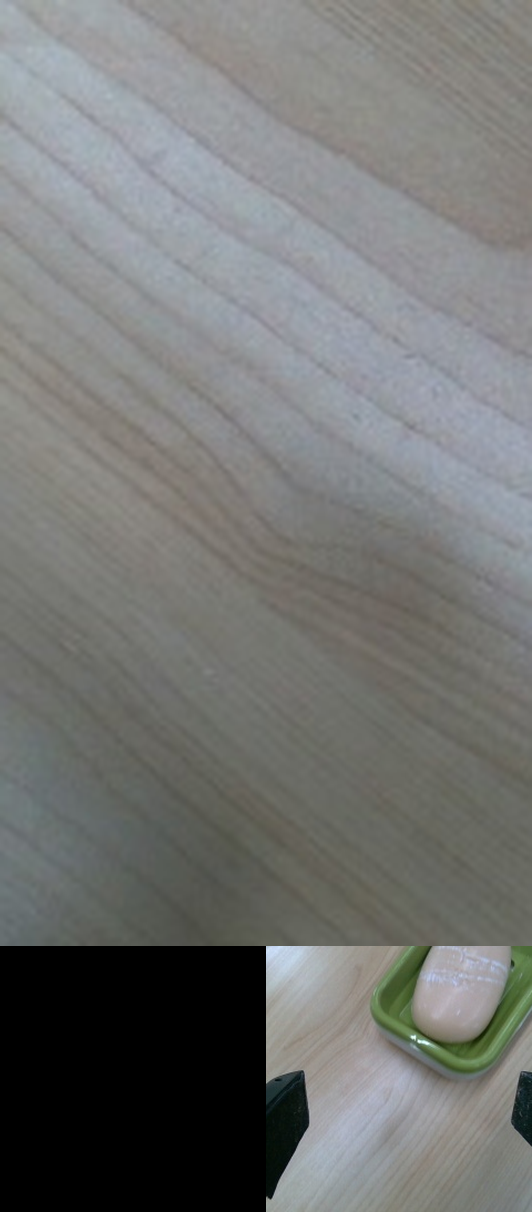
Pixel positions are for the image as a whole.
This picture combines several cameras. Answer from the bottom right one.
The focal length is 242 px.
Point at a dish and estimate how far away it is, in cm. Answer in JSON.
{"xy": [395, 1024], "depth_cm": 16.1}
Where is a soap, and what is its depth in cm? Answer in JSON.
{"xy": [460, 990], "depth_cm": 15.5}
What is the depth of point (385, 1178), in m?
0.172
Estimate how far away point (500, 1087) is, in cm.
17.2
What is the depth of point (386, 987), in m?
0.174
